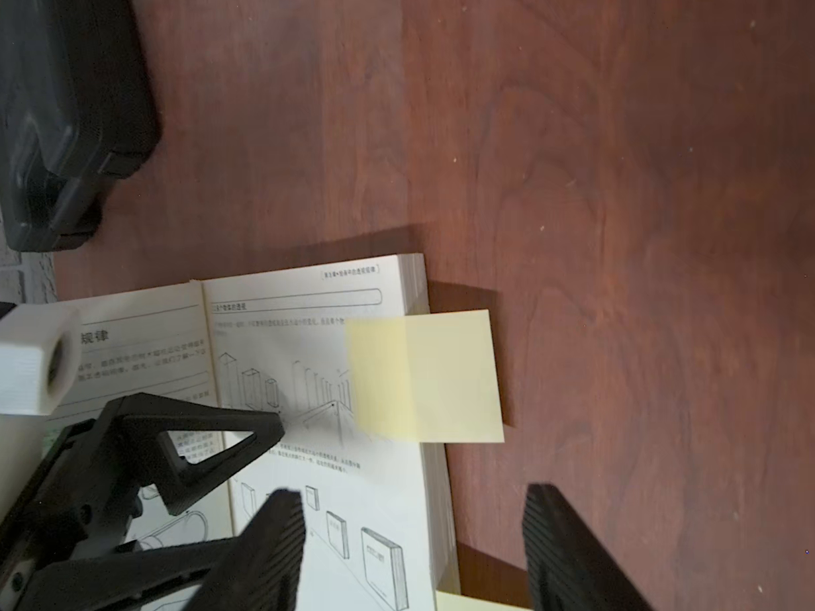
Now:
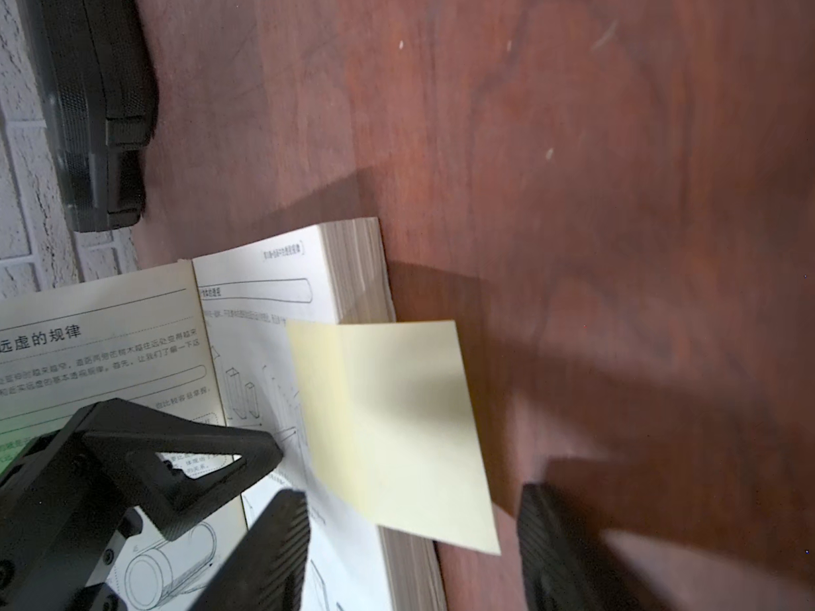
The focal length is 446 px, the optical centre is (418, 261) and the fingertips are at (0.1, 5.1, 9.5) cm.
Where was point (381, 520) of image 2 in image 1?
[423, 439]
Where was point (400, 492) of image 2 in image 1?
[439, 418]
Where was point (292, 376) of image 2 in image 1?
[341, 360]
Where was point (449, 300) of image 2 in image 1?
[474, 303]
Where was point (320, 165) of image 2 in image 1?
[373, 217]
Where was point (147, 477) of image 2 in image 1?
[168, 455]
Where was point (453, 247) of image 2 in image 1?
[481, 272]
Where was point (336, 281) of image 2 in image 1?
[405, 289]
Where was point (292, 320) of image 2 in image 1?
[354, 318]
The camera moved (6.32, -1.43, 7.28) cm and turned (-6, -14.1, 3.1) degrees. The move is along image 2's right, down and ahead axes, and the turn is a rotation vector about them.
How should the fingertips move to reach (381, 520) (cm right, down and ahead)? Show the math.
Match in image 1: (423, 439)
Lens distortion: small
With the camera's turn undone = (423, 439) rotated by (6, 14.1, -3.1) degrees = (542, 388)
Shift in x = 542 - 381 = 161 px
Pixels from centre = 542 - 418 = 124 px
Depth = (focal length × move right - pixels from centre × move ahead) / shift = (446 × 6.32 - 124 × 7.28) / 161 = (2818.72 - 902.72) / 161 = 1916 / 161 = 11.9 cm
Right of the camera ≈ -1.0 cm
Down from the camera ≈ 6.5 cm
From the fingertips = (right, down, depth) - fingertips = (-1.0, 6.5, 11.9) - (0.1, 5.1, 9.5) = (-1.1, 1.4, 2.4) cm
Between the fingers? no
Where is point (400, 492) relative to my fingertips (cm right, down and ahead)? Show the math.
Match in image 1: (439, 418)
Lens distortion: small
With the camera's turn undone = (439, 418) rotated by (6, 14.1, -3.1) degrees = (558, 368)
Shift in x = 558 - 400 = 158 px
Pixels from centre = 558 - 418 = 140 px
Depth = (focal length × move right - pixels from centre × move ahead) / shift = (446 × 6.32 - 140 × 7.28) / 158 = (2818.72 - 1019.2) / 158 = 1799.52 / 158 = 11.4 cm
Right of the camera ≈ -0.4 cm
Down from the camera ≈ 5.5 cm
From the fingertips = (right, down, depth) - fingertips = (-0.4, 5.5, 11.4) - (0.1, 5.1, 9.5) = (-0.5, 0.4, 1.9) cm
Between the fingers? maybe
